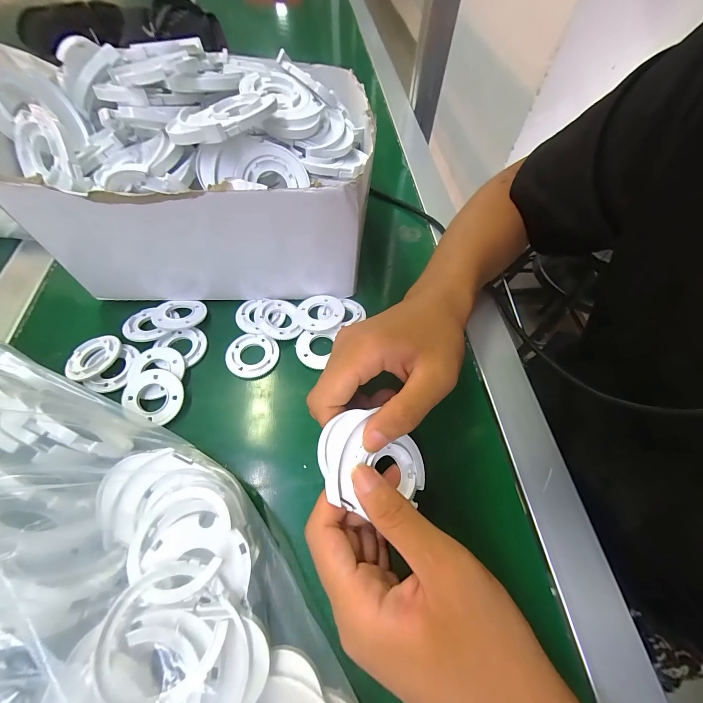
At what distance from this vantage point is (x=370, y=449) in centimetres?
16.9

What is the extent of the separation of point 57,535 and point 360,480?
146 mm

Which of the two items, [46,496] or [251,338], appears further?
[251,338]

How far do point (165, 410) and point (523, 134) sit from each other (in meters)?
1.00

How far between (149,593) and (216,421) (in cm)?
11.2

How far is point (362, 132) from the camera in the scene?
0.895ft

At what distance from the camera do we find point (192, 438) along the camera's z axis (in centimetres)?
22.5

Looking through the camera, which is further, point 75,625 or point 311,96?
point 311,96

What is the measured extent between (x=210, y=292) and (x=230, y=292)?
0.02m

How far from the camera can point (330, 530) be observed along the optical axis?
147mm

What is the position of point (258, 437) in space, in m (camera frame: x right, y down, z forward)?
(-0.070, 0.064, 0.229)

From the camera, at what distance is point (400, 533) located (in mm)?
137

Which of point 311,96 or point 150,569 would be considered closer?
point 150,569

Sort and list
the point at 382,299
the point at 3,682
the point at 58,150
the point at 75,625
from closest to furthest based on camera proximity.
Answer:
the point at 3,682, the point at 75,625, the point at 58,150, the point at 382,299

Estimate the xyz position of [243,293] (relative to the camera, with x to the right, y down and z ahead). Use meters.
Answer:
(-0.103, -0.055, 0.291)

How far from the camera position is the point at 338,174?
9.04 inches

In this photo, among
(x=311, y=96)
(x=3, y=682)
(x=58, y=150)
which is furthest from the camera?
(x=311, y=96)

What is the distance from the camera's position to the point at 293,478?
215 mm

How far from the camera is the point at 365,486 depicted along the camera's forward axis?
155 mm

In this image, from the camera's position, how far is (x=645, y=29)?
60.2 centimetres

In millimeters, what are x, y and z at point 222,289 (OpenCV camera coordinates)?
(-121, -58, 286)

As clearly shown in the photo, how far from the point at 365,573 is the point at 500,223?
0.28 meters
